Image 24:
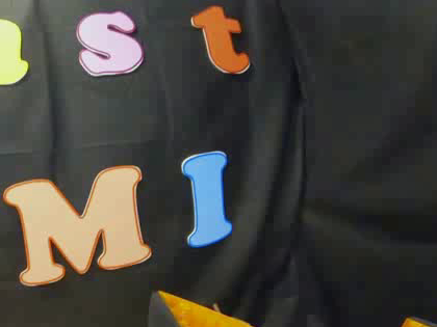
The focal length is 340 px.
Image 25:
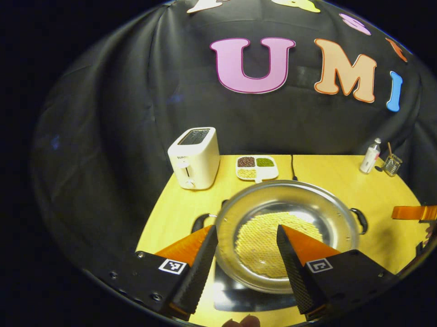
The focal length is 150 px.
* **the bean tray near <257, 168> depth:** 53.0 centimetres.
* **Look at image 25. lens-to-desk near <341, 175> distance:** 43.3 centimetres.
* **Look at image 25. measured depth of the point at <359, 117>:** 38.4 centimetres.
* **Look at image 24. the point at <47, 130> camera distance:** 71.7 centimetres.
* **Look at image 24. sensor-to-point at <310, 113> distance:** 109.2 centimetres.
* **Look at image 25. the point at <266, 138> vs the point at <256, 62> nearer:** The point at <256, 62>.
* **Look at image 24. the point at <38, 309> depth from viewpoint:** 69.3 centimetres.
